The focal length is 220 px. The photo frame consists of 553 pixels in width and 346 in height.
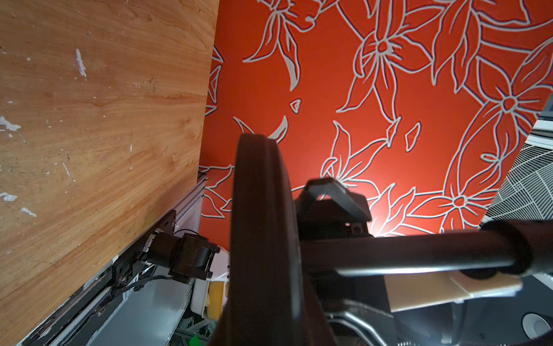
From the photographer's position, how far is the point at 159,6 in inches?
12.95

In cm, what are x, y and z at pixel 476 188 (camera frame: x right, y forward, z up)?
(62.2, 68.9, -4.5)

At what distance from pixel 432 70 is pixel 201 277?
777mm

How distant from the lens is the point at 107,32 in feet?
0.83

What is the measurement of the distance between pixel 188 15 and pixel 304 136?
42.5cm

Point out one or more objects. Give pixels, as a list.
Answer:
- pole (426, 253)

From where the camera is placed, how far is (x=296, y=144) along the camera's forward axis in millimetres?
701

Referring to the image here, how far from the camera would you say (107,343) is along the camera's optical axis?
42.7cm

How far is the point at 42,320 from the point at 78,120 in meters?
0.24

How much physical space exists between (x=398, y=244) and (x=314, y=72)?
1.998 feet

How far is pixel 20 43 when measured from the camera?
17.8cm

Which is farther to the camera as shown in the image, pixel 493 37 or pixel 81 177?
pixel 493 37

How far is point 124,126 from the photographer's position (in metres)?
0.32

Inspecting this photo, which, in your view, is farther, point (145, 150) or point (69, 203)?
point (145, 150)

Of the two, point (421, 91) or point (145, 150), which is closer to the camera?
point (145, 150)

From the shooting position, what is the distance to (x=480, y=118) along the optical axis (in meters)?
0.63

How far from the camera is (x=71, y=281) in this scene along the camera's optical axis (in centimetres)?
29.9

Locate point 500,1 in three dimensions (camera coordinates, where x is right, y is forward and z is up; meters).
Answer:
(0.576, 0.549, 0.414)
